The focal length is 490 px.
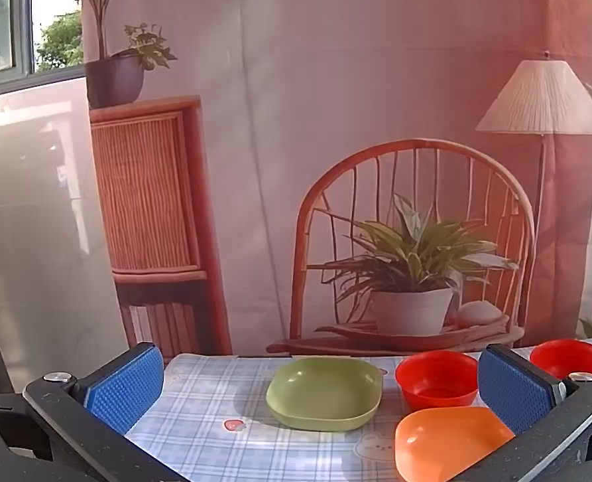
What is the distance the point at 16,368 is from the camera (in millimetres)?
1448

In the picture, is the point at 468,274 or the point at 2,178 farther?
the point at 2,178

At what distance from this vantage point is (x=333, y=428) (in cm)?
58.4

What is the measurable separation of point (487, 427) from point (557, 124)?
50.4cm

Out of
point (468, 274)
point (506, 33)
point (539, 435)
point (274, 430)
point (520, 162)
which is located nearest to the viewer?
point (539, 435)

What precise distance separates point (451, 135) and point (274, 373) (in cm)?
45.5

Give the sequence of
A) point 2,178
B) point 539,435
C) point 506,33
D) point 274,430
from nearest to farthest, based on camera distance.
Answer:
point 539,435 → point 274,430 → point 506,33 → point 2,178

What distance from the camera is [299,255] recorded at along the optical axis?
0.838m

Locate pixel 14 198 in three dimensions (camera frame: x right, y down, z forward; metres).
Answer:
(-0.815, -0.117, 1.269)

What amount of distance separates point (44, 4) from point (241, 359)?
48.30 inches

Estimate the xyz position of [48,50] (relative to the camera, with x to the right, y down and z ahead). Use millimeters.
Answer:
(-756, -567, 1289)

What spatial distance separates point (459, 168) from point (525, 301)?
290 mm

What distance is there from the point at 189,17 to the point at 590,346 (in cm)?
79.3

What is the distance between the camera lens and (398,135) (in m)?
0.761

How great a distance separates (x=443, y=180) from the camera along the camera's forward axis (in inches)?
30.62

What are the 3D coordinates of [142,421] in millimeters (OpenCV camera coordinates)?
(-212, 249, 631)

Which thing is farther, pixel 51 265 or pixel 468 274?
pixel 51 265

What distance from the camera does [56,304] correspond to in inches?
53.43

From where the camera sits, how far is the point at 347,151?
30.59 inches

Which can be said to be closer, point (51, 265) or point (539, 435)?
point (539, 435)

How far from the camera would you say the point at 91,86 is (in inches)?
30.53

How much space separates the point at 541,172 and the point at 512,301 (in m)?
0.242

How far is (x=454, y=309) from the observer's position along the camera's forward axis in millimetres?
848
